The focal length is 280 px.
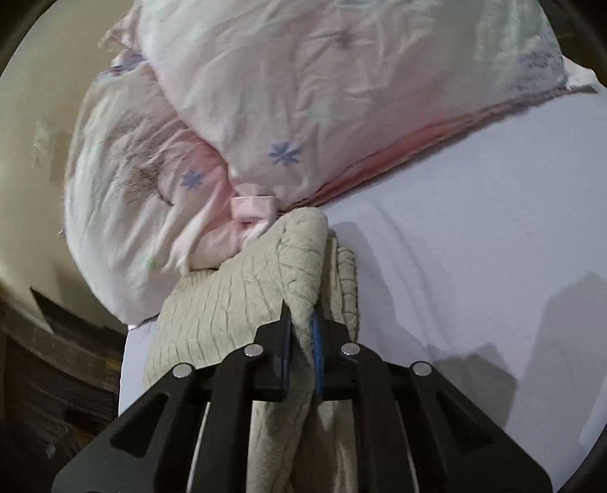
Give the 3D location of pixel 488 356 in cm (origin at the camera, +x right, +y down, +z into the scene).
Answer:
(10.4, 5.5, 13.1)

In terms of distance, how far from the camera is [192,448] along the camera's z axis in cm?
5.2

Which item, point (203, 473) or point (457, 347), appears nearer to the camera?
point (203, 473)

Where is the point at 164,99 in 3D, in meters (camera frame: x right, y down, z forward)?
(-0.156, -0.174, 0.227)

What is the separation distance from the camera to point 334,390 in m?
0.070

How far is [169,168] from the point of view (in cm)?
25.4

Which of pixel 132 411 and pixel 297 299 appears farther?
pixel 297 299

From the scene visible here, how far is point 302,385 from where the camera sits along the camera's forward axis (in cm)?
9.4

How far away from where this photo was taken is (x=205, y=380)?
0.227ft

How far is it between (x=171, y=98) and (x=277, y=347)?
0.908ft

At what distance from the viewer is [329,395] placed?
2.76 inches

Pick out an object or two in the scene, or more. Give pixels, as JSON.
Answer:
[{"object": "sweater", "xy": [247, 292]}]

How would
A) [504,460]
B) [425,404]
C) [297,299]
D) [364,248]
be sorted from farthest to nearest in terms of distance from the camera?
[364,248], [297,299], [425,404], [504,460]

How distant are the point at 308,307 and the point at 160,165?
9.75 inches

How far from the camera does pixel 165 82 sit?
0.700ft

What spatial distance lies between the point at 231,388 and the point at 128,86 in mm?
336

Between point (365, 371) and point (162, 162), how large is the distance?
286 millimetres

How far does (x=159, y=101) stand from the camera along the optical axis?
0.226m
